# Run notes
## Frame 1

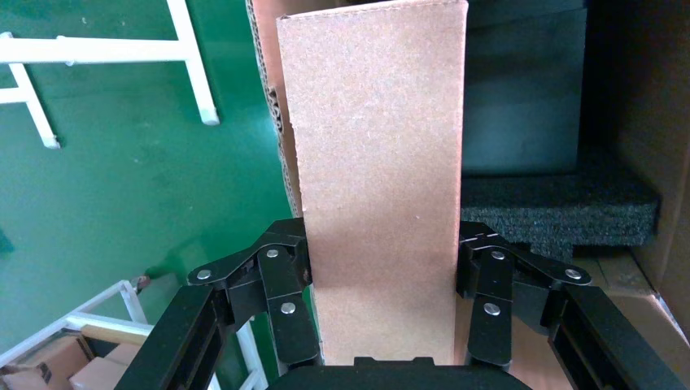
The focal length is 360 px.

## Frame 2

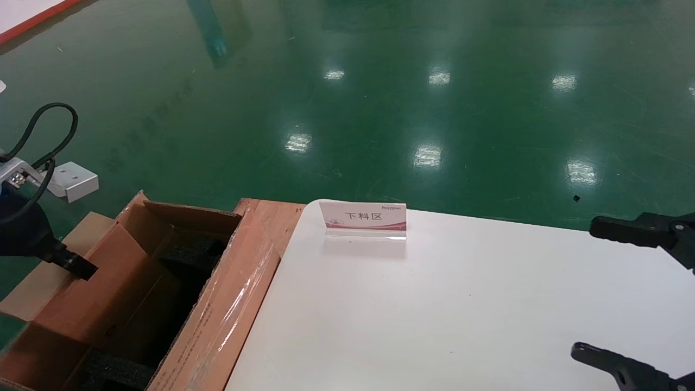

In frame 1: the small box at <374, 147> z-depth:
4.7 inches
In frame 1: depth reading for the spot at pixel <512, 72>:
15.2 inches
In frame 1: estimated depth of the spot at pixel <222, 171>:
59.1 inches
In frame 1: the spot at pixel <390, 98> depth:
4.5 inches
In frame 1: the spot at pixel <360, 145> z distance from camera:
4.7 inches
